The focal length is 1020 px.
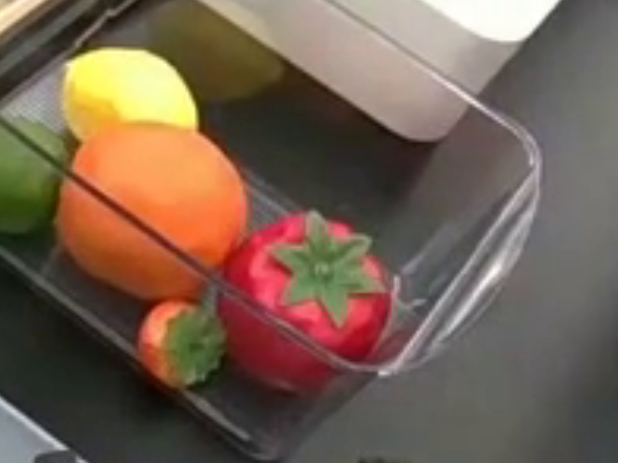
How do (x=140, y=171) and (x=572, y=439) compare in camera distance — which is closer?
(x=140, y=171)

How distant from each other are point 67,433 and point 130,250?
7.7 centimetres

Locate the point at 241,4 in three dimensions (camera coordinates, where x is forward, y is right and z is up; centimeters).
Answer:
(56.6, -3.9, 12.2)

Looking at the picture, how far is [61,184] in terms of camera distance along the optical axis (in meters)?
0.409

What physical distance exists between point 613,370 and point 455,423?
0.095m

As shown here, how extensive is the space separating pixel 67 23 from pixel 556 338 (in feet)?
0.936

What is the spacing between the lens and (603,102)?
0.643m

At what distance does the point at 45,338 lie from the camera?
415mm

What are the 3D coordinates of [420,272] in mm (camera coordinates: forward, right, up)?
(508, 51, -21)

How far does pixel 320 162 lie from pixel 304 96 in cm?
4.6

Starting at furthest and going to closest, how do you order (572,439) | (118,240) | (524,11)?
(524,11), (572,439), (118,240)

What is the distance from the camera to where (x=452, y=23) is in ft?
1.658

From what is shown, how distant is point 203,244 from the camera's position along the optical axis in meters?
0.402

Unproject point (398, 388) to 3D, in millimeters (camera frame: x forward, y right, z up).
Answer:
(462, 38, -70)

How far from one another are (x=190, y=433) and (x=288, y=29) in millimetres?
243

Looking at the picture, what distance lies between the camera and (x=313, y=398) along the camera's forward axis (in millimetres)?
412

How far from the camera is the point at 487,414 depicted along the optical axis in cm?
47.0

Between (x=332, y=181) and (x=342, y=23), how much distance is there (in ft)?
0.265

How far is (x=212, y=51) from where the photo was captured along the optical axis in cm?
55.8

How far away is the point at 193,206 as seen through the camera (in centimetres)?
40.0

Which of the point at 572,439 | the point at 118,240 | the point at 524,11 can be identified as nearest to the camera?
the point at 118,240

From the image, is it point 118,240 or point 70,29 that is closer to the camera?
point 118,240

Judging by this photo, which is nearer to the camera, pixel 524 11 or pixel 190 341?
pixel 190 341
